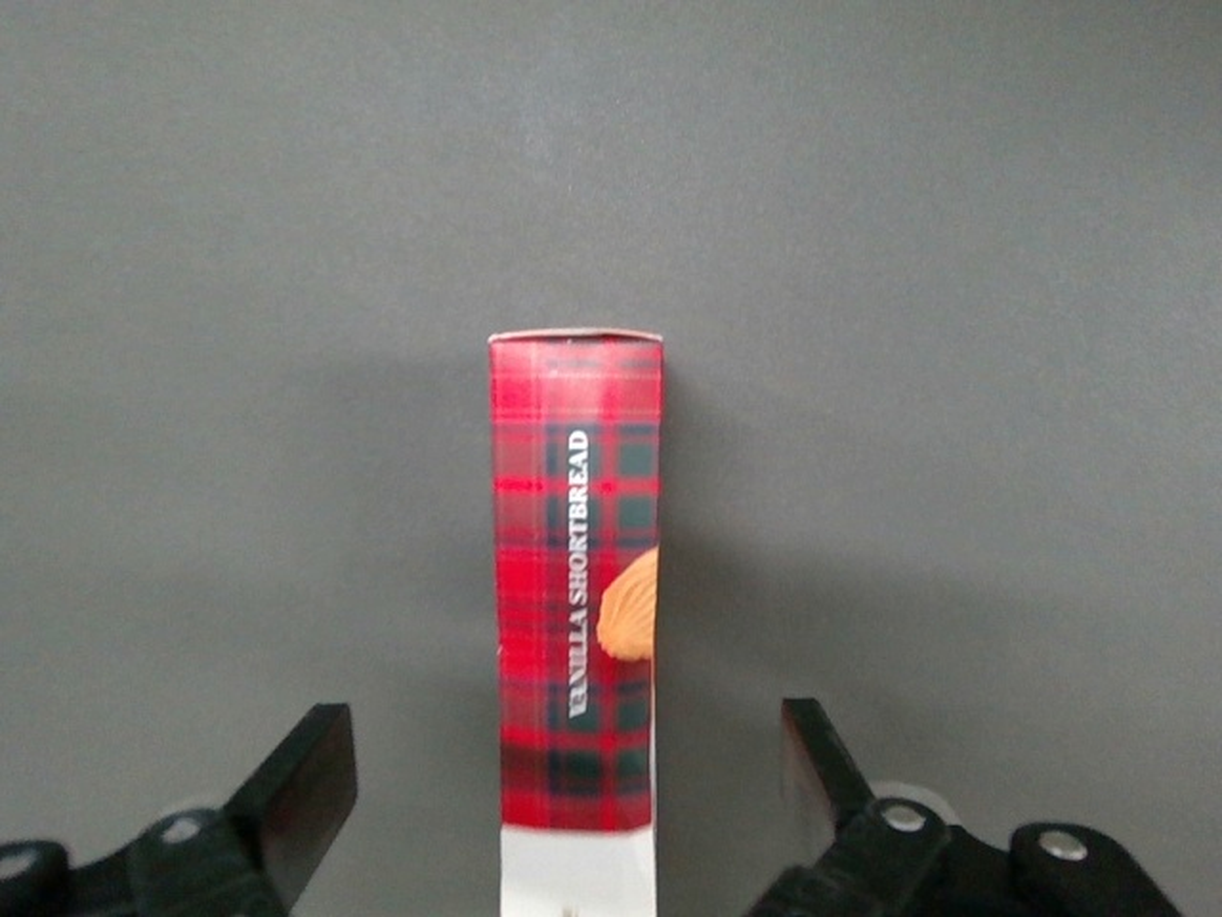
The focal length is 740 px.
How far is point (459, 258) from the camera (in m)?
0.267
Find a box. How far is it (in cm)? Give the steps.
Location: (579, 390)
Edges: (499, 622), (652, 622)
Size in pixels = 652 - 499 = 153 px
Real size: about 3.7 cm
Depth = focal length * real size / size in pixels = 740 * 3.7 / 153 = 17.9 cm
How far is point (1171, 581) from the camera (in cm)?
27.7
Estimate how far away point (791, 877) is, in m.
0.085
